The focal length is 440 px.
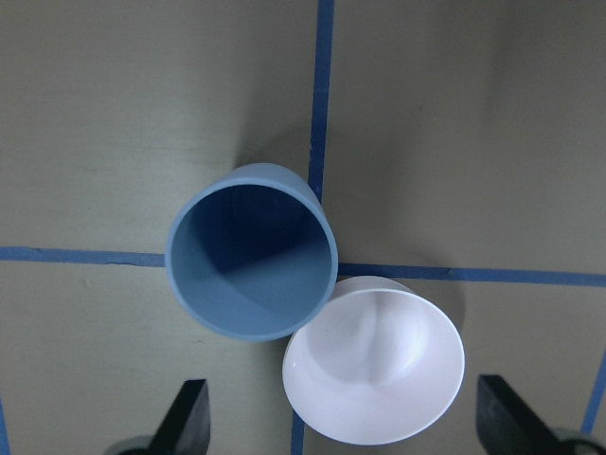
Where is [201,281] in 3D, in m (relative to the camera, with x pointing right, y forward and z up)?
(-0.054, 0.226, -0.027)

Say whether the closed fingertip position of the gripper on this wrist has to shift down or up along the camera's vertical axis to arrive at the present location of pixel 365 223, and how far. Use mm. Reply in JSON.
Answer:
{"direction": "up", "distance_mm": 62}

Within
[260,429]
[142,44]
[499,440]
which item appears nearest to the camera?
[499,440]

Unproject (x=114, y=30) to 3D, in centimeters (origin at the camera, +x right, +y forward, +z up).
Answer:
(-11.7, 26.7, 12.1)

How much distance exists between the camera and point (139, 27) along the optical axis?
266 mm

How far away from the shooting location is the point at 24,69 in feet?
0.893

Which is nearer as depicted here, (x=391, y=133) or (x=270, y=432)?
(x=391, y=133)

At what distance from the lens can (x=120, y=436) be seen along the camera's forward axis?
35.7cm

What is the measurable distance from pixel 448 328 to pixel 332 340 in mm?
87

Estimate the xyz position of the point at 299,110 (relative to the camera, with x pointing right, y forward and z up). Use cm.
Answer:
(-0.4, 28.3, 7.6)

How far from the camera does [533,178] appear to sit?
0.299m

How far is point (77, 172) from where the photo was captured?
292mm

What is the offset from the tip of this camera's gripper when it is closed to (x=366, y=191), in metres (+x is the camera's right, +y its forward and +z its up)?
(0.029, 0.139, 0.083)

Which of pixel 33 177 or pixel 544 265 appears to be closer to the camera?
pixel 33 177

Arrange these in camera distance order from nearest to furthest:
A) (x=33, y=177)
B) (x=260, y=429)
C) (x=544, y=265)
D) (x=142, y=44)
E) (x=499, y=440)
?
(x=499, y=440)
(x=142, y=44)
(x=33, y=177)
(x=544, y=265)
(x=260, y=429)

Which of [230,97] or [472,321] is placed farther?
[472,321]

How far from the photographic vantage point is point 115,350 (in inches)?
13.11

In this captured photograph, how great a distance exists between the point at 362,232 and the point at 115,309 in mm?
188

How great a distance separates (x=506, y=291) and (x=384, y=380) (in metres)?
0.113

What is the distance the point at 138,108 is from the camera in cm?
28.0

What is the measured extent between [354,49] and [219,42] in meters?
0.084

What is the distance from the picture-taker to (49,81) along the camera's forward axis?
27.4 centimetres

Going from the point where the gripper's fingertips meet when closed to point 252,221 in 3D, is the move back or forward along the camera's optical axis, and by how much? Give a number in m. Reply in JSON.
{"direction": "forward", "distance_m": 0.141}

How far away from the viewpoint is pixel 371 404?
1.087 feet

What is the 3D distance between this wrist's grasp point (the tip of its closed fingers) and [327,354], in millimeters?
179

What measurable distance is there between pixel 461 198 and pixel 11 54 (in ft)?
0.994

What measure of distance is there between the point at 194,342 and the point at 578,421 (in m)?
0.319
